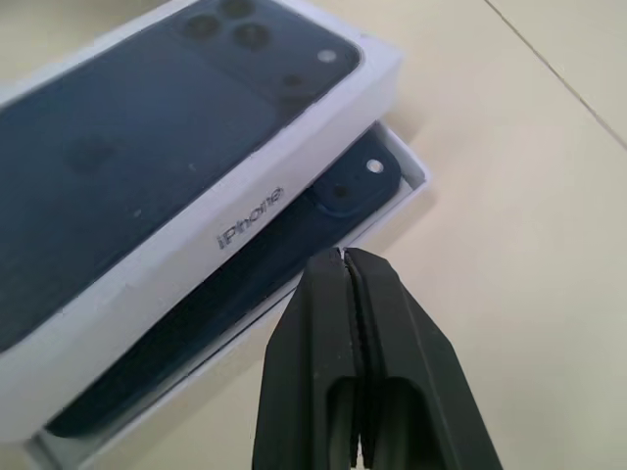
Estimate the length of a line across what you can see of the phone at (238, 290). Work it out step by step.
Real size ≈ 16.1 cm
Endpoints: (80, 435), (390, 154)
Size in pixels = sqrt((390 - 80)^2 + (435 - 154)^2) = 418 px
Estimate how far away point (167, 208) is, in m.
0.116
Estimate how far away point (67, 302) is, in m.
0.103
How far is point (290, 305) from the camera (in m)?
0.075
